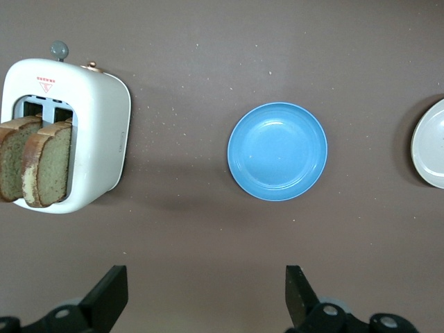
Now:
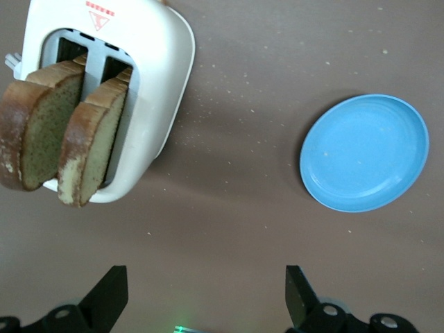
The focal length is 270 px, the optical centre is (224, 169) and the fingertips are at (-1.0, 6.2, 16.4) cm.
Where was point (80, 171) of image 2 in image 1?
[35, 175]
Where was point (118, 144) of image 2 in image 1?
[71, 165]
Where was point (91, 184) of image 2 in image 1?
[51, 192]
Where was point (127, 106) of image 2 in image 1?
[73, 138]
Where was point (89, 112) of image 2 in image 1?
[37, 138]
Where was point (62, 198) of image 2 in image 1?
[27, 199]
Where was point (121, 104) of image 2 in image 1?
[68, 136]
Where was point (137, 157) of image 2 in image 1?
[86, 173]
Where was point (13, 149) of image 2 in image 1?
out of view
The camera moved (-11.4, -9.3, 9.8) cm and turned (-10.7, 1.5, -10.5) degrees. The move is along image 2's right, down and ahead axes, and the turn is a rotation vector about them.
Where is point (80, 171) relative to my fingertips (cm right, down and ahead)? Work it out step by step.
In image 1: (35, 175)
Lens distortion: small
With the camera's turn undone = (35, 175) rotated by (10.7, -1.5, 10.5) degrees = (26, 87)
Parallax in y = 87 - 171 = -84 px
Pixels from centre = 87 - 169 = -82 px
Depth = (focal length * move down - pixels from centre * move ahead) / parallax = (270 * (-9.3) - (-82) * 9.8) / (-84) = (-2511 - (-803.6)) / (-84) = -1707.4 / (-84) = 20.3 cm
Right of the camera = (x - centre x) * depth / focal length = (80 - 224) * 20.3 / 270 = -10.8 cm
Down from the camera = (y - centre y) * depth / focal length = (171 - 169) * 20.3 / 270 = 0.2 cm
From the fingertips = (right, down, depth) - fingertips = (-10.8, 0.2, 20.3) - (-1.0, 6.2, 16.4) = (-9.8, -6.0, 3.9) cm
Would the fingertips close on that exact spot? no
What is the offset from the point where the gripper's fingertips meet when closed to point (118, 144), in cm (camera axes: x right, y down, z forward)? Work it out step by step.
In image 1: (71, 165)
Lens distortion: small
With the camera's turn undone = (71, 165) rotated by (10.7, -1.5, 10.5) degrees = (65, 83)
Parallax in y = 83 - 144 = -61 px
Pixels from centre = 83 - 169 = -86 px
Depth = (focal length * move down - pixels from centre * move ahead) / parallax = (270 * (-9.3) - (-86) * 9.8) / (-61) = (-2511 - (-842.8)) / (-61) = -1668.2 / (-61) = 27.3 cm
Right of the camera = (x - centre x) * depth / focal length = (118 - 224) * 27.3 / 270 = -10.7 cm
Down from the camera = (y - centre y) * depth / focal length = (144 - 169) * 27.3 / 270 = -2.5 cm
From the fingertips = (right, down, depth) - fingertips = (-10.7, -2.5, 27.3) - (-1.0, 6.2, 16.4) = (-9.7, -8.7, 10.9) cm
Would the fingertips close on that exact spot? no
